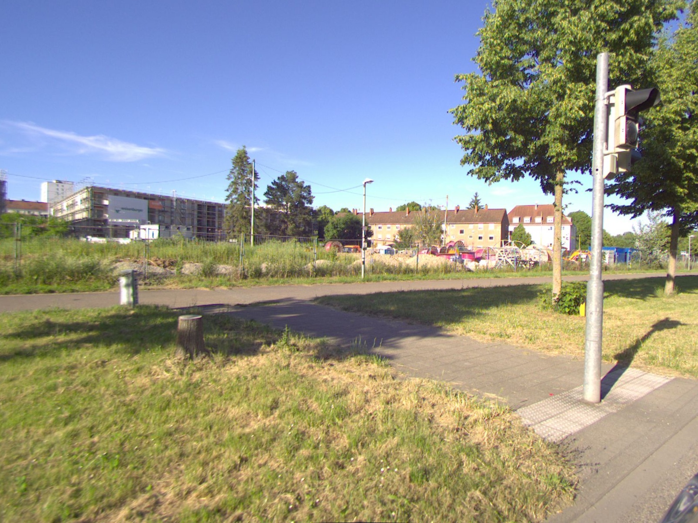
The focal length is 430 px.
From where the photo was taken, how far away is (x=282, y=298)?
12.6 meters

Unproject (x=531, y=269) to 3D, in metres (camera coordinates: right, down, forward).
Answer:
(13.62, 0.55, 31.82)

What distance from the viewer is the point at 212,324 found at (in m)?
7.69

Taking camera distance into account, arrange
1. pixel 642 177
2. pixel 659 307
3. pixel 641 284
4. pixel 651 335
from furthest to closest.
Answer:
pixel 641 284 > pixel 642 177 > pixel 659 307 > pixel 651 335

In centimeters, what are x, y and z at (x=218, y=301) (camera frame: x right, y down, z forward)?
(-341, 102, 1151)

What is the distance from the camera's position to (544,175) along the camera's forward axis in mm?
13783

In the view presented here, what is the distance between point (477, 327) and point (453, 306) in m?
3.30

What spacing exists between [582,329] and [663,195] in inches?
486

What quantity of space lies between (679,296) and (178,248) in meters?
22.7

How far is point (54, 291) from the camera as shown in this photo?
12.6 m

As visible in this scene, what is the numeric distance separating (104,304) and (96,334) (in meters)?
3.91

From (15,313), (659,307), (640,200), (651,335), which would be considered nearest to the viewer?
(651,335)

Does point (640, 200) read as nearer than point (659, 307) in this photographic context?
No

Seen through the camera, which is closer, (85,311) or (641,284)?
(85,311)

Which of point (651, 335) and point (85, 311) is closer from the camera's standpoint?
point (651, 335)

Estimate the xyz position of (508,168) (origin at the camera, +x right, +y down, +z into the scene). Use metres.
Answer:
(4.53, -2.56, 12.12)

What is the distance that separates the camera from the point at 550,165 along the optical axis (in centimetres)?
1219

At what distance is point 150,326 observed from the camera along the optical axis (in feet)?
24.4

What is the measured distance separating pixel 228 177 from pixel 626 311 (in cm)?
7451

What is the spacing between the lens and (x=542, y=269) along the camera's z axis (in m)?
31.6

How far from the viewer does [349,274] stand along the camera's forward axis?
2087 cm

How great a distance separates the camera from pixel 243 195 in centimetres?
7741

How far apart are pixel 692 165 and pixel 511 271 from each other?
14525 millimetres
